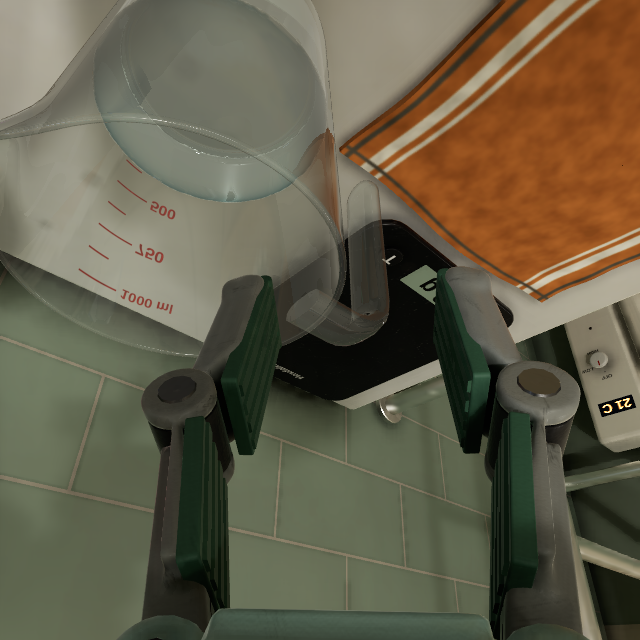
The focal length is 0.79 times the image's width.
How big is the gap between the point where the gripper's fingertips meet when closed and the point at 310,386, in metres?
0.388

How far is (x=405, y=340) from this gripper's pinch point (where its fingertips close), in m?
0.316

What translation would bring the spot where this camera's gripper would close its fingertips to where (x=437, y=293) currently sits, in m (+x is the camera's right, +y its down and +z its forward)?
(0.023, -0.012, 0.003)

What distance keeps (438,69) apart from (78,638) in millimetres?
423

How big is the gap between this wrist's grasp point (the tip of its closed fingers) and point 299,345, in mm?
321

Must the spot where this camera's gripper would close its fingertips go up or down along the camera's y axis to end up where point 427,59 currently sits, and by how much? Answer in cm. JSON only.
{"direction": "up", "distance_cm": 13.7}

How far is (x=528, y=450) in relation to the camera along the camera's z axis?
8.6cm

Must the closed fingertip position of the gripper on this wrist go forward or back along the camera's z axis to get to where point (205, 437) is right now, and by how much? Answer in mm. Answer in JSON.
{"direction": "back", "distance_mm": 39}

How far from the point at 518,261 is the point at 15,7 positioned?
13.32 inches

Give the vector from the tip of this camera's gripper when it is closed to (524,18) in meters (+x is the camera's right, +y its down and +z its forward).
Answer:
(0.087, -0.146, 0.104)

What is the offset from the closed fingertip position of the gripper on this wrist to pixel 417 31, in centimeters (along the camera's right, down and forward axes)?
(3.8, -14.5, 11.5)

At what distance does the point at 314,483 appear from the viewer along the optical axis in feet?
1.840

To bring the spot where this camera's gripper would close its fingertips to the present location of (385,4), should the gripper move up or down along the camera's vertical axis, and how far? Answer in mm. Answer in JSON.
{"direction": "up", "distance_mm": 153}

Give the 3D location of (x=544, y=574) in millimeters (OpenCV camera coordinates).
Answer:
(32, 36, 73)

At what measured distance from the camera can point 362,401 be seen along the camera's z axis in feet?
1.916

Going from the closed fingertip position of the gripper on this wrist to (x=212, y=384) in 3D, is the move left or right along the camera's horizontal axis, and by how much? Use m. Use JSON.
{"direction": "left", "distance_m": 0.031}

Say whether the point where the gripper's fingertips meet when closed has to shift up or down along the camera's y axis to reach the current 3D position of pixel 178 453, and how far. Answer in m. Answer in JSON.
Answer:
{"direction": "down", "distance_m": 0.020}

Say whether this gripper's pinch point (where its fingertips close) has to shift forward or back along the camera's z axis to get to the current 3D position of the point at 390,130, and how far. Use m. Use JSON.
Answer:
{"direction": "forward", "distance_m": 0.155}

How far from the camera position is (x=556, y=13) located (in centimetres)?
23.9

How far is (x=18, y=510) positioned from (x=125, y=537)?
8.1 centimetres
